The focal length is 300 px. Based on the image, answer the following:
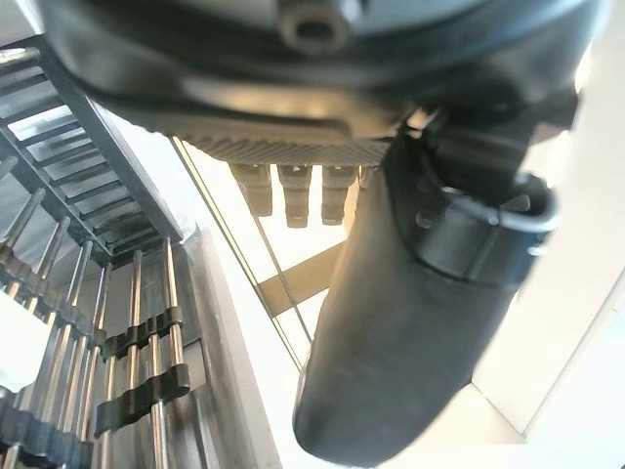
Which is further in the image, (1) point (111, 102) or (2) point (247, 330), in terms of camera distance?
(2) point (247, 330)

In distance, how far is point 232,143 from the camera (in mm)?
73

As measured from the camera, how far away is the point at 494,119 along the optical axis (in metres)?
0.051

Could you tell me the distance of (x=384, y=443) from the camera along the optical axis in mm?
74

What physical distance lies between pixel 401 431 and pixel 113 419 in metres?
0.181

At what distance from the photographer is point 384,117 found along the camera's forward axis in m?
0.055

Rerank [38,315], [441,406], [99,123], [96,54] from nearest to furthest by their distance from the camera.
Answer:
1. [96,54]
2. [441,406]
3. [38,315]
4. [99,123]

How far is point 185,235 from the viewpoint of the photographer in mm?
323

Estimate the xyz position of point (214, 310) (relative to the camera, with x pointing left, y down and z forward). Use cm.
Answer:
(9.2, 5.1, 24.3)

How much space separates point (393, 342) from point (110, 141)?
0.982ft

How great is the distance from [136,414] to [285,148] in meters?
0.184

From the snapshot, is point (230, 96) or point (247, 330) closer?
point (230, 96)

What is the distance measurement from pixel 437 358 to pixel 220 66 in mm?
66

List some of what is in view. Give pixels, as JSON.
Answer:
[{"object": "dish rack", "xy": [118, 342]}]

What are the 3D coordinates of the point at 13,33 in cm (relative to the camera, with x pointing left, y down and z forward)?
(23.5, -16.0, 21.2)

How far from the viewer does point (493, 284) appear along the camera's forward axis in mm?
50

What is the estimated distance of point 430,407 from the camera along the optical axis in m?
0.067

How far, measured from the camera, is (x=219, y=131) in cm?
6.3
